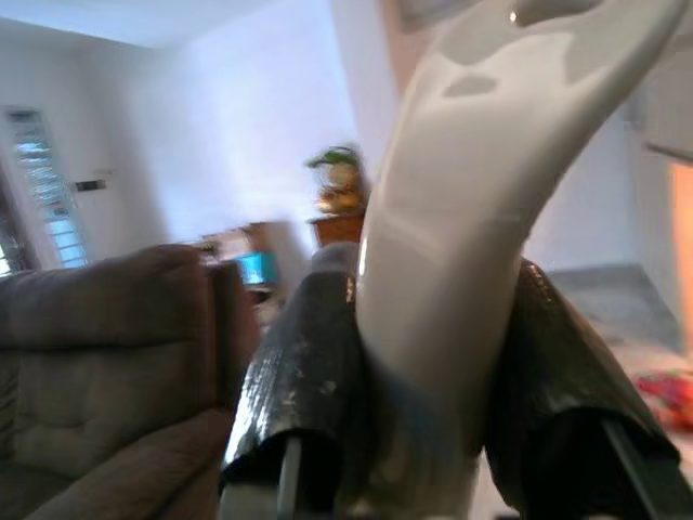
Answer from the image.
[request] How far away does the spot at pixel x=135, y=468 sit from the point where this was shot?
A. 19 inches B. 61 inches C. 11 inches D. 34 inches
[reply] D
[request] Is the spot at pixel x=482, y=394 less than 6.5 inches out from the lens?
A. Yes B. No
[reply] A
[request] Not the pixel distance, the real one: how far is the spot at pixel x=353, y=329 from the spot at pixel x=482, y=394?
A. 1 inch B. 2 inches C. 5 inches D. 3 inches
[reply] A
[request] How far away from the viewer does the spot at pixel x=667, y=37 sit?
A. 3 inches B. 4 inches C. 1 inch D. 2 inches
[reply] A
[request] Work out how far the spot at pixel x=170, y=476 is from the camera's viewpoint.
A. 14 inches B. 34 inches C. 22 inches
[reply] B
